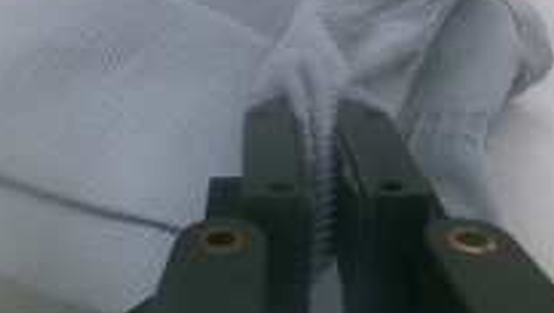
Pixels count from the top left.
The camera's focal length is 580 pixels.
Can you tell how far the folded hem at (4, 188) is from the camera? Roughly is fine. -> 0.11 m
Is pixel (73, 183) or is pixel (429, 97) the farther one from the camera? -> pixel (429, 97)
how far apart pixel (539, 76) and pixel (73, 183)
Roughly is fine. -> 0.14 m
Say which is nearer to the lens: pixel (536, 228) or pixel (282, 151). -> pixel (282, 151)
